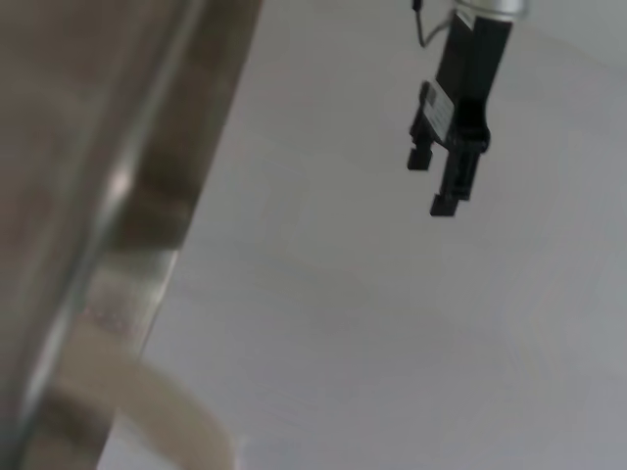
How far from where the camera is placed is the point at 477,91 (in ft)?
1.509

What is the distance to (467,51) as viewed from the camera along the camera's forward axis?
447mm

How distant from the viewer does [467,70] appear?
0.451 m

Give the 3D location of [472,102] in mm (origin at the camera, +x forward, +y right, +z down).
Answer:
(462, 118, -104)

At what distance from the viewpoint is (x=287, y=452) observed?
480mm

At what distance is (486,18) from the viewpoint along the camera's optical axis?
0.430m

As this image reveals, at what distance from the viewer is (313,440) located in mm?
493

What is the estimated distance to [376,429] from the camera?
0.516 metres

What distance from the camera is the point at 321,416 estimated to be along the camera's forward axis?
1.669ft

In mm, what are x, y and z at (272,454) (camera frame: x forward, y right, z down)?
(475, -38, 174)

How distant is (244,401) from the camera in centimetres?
49.9

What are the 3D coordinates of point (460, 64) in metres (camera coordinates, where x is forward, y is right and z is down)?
(0.457, 0.108, -0.132)
